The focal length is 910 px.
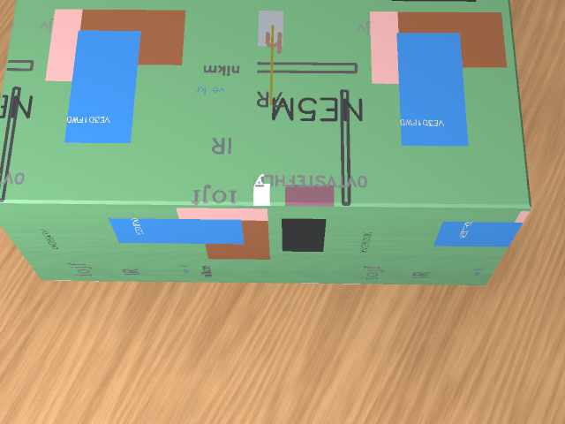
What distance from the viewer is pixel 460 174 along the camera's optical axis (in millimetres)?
266

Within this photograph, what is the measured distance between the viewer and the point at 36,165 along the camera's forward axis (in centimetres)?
26.8

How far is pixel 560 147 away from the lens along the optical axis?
347mm

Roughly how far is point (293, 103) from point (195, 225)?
0.047 meters

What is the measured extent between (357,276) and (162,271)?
0.221 ft

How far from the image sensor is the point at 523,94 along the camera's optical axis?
14.01 inches

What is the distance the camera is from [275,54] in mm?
283

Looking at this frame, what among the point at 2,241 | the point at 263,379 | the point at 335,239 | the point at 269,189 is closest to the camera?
the point at 269,189

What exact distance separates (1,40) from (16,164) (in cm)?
11.9

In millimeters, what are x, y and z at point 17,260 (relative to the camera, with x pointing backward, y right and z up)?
(-330, -96, -17)

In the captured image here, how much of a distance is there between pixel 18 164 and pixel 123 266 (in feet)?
0.192

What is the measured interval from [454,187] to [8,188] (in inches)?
5.09

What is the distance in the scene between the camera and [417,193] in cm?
26.3

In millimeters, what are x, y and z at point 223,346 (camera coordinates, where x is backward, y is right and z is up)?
(-316, -20, -47)

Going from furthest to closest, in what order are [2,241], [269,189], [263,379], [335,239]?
[2,241], [263,379], [335,239], [269,189]

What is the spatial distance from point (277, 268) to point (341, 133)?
6.1 centimetres

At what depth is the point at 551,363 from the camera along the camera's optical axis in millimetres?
313

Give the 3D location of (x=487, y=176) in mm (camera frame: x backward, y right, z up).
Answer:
(-266, 60, 10)

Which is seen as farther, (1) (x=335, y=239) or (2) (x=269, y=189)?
(1) (x=335, y=239)

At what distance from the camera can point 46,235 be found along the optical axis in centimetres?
28.6

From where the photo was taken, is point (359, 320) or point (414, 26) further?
point (359, 320)

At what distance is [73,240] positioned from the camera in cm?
29.0
